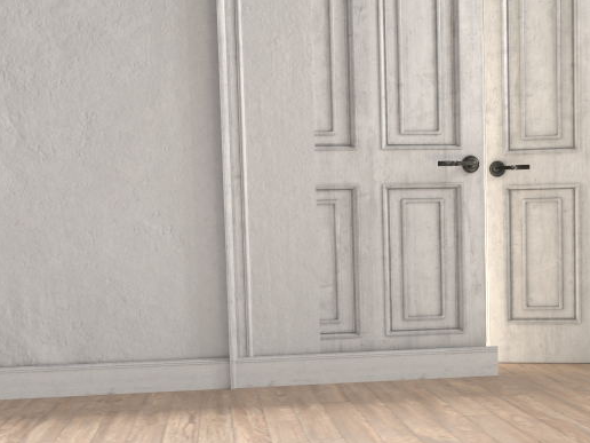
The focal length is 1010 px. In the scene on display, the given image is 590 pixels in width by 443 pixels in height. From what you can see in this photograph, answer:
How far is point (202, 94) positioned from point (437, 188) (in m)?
1.13

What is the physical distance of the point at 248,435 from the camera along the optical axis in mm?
3447

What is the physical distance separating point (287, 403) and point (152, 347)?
2.55ft

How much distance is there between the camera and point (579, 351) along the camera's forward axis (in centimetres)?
495

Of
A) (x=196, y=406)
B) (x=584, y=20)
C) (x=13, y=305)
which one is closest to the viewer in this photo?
(x=196, y=406)

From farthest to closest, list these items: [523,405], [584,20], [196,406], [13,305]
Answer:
[584,20], [13,305], [196,406], [523,405]

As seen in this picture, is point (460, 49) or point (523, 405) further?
point (460, 49)

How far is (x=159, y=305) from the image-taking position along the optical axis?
4.56m

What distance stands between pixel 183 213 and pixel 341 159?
2.45 ft

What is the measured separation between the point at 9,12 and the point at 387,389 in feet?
7.42

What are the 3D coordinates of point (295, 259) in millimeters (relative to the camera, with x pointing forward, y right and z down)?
(4602, 4, 171)

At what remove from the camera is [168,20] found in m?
4.58

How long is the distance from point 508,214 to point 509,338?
63 centimetres

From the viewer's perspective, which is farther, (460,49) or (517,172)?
(517,172)

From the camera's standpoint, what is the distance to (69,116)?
14.9 feet

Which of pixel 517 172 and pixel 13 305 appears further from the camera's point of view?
pixel 517 172

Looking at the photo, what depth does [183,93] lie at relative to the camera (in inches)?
180

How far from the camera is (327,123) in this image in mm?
4665

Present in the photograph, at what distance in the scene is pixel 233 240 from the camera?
4.57m

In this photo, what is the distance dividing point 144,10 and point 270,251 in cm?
116

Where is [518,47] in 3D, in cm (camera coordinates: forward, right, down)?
(508, 112, -87)

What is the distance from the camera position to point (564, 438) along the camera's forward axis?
10.4 ft

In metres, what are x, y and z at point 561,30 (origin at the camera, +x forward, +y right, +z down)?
(5.01, 1.32, -0.94)
